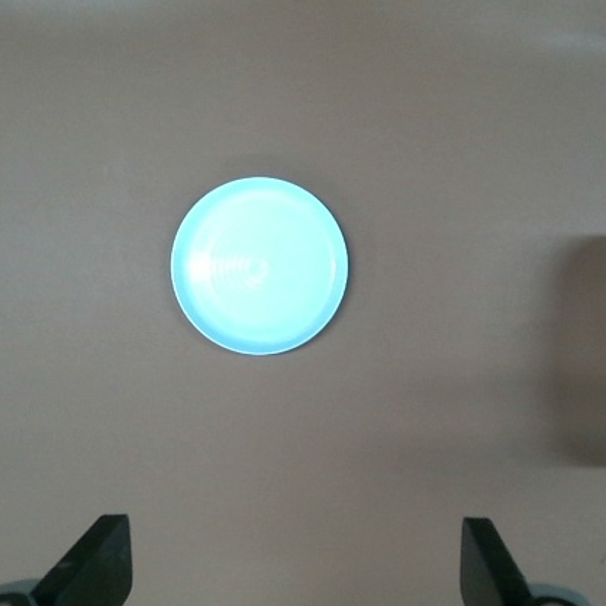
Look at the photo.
**Question:** How wide is the light blue plate from the gripper's point of view in mm?
**Answer:** about 185 millimetres

